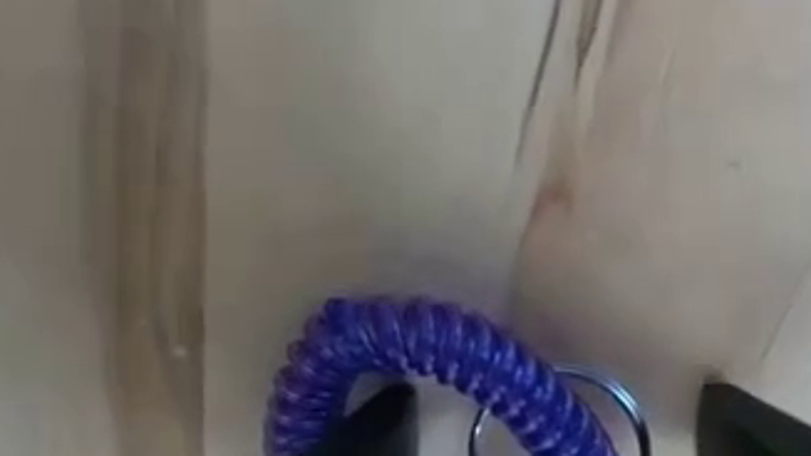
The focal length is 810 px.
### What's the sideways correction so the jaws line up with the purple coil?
Left by 22 millimeters.

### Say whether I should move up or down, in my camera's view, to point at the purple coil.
Up.

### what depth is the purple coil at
91 millimeters.

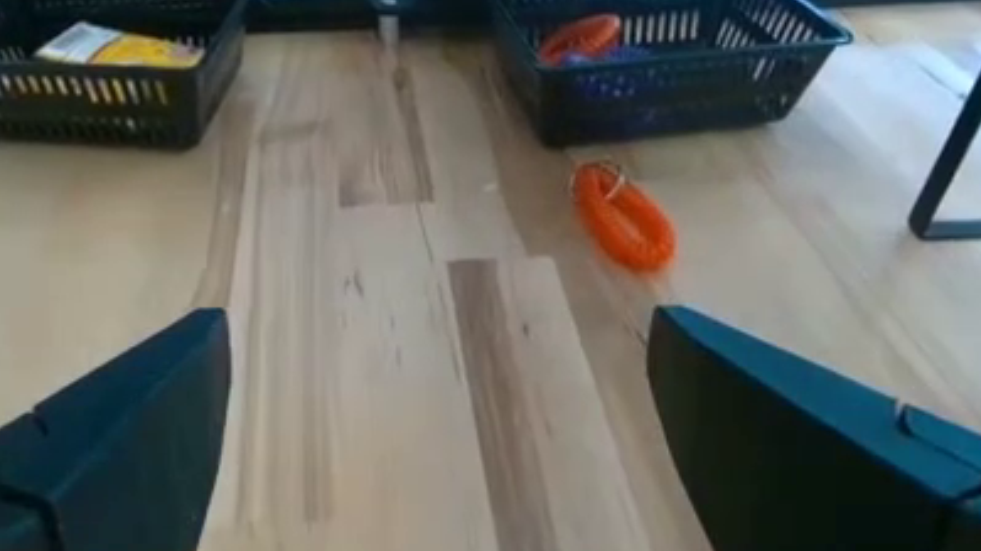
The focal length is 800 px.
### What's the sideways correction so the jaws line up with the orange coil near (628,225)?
Right by 95 millimeters.

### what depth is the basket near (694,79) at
374 millimeters.

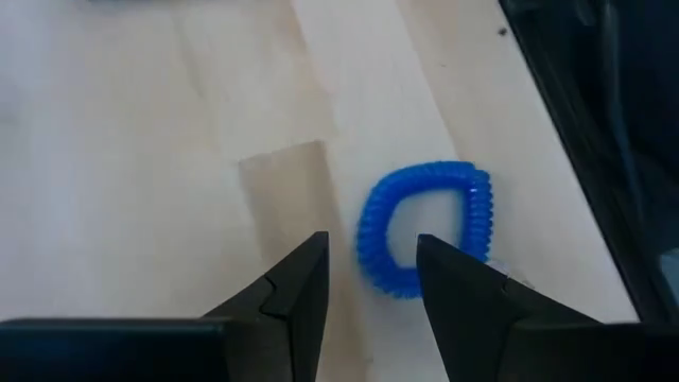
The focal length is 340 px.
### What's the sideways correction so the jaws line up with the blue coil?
Right by 25 millimeters.

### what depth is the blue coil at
125 millimeters.

